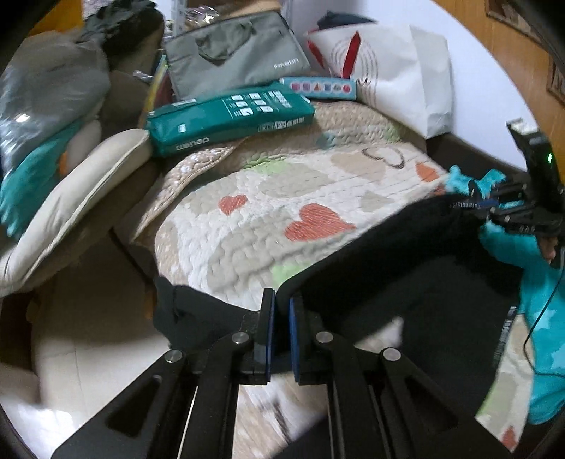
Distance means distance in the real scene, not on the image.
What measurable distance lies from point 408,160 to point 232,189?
42.6 centimetres

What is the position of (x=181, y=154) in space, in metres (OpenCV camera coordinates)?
(-0.180, -0.150, 0.340)

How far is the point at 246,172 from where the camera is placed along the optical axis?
1.261 feet

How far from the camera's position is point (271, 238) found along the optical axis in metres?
0.283

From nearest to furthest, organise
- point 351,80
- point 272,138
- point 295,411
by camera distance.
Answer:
point 295,411
point 272,138
point 351,80

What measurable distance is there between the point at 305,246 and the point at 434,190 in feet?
1.061

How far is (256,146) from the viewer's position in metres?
0.405

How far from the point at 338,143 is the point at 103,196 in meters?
0.499

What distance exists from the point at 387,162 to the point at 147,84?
2.273ft

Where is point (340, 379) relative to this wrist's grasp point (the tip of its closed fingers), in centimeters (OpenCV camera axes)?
(1.8, 0.8, -7.7)

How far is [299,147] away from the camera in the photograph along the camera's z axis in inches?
17.41

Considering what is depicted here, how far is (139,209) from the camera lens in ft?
1.024

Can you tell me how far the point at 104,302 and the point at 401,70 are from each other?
1130mm

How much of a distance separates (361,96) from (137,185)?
60.8 cm

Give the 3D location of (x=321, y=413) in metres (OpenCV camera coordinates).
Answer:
(0.038, 0.168, 0.155)

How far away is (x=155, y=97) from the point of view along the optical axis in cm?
41.9

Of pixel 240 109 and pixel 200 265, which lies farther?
pixel 240 109

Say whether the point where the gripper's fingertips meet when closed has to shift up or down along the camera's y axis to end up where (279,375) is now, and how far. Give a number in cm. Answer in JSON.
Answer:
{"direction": "down", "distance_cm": 10.1}

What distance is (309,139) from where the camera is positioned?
1.467 ft

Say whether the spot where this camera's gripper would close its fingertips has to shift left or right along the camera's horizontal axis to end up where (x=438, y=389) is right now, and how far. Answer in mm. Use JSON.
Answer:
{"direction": "right", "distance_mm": 49}

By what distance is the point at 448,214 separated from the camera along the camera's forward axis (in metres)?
0.155

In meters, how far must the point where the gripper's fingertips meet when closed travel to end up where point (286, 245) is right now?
0.146

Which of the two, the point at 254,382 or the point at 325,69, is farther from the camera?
the point at 325,69

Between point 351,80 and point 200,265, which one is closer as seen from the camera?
point 200,265

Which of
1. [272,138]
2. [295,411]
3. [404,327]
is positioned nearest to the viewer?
[295,411]

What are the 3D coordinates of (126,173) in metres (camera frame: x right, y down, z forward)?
(-0.244, -0.101, 0.266)

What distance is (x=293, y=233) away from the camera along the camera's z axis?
0.289m
